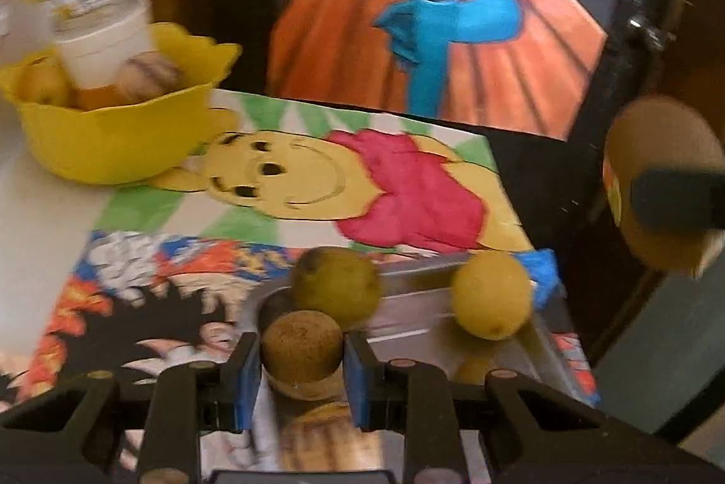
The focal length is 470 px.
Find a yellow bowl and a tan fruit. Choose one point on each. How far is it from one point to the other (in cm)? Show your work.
Yellow bowl: pixel (131, 142), depth ≈ 33.7 cm
Tan fruit: pixel (302, 344), depth ≈ 14.5 cm
Gap in the image plane ≈ 16.6 cm
Depth gap = 33.7 - 14.5 = 19.2 cm
Total distance = sqrt(gap in the image plane^2 + depth gap^2) = sqrt(16.6^2 + 19.2^2) = 25.4 cm
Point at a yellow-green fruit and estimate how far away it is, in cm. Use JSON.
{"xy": [337, 282], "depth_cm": 25.4}
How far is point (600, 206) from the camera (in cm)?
86.3
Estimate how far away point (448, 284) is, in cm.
33.0
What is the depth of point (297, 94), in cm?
76.8
